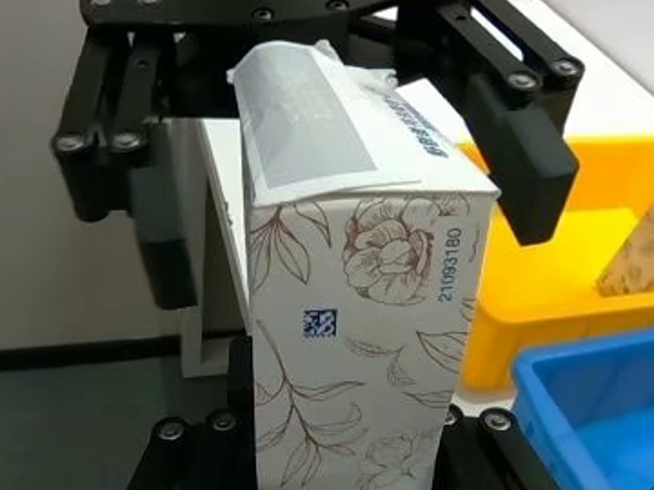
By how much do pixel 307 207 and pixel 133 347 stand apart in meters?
1.302

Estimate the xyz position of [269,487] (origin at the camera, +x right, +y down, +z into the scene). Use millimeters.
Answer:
(-11, 46, 132)

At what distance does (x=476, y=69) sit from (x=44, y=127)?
0.968 m

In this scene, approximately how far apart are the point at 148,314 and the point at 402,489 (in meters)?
1.204

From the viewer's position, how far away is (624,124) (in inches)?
28.52

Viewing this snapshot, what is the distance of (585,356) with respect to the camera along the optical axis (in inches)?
16.11

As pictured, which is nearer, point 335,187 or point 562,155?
point 335,187

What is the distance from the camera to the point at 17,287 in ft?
3.922

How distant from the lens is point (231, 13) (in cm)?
15.9

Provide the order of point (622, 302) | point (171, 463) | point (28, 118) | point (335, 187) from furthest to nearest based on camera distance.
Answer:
point (28, 118) > point (622, 302) > point (171, 463) > point (335, 187)

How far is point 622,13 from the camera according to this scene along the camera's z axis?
2.779ft

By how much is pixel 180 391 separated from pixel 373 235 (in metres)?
1.281

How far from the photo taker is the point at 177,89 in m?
0.166

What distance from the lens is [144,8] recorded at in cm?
16.3

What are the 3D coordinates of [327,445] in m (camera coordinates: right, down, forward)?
(0.000, 0.037, 0.128)

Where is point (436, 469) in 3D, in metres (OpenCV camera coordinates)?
(0.023, 0.047, 0.146)

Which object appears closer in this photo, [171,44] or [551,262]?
[171,44]

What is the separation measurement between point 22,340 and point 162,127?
1258 mm

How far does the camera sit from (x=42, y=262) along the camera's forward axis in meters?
1.170

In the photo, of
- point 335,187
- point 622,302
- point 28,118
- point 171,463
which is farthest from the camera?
point 28,118

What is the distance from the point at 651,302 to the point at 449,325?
0.381 meters

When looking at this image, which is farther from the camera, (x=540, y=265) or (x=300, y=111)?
(x=540, y=265)

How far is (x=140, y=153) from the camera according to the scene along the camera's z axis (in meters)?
0.138
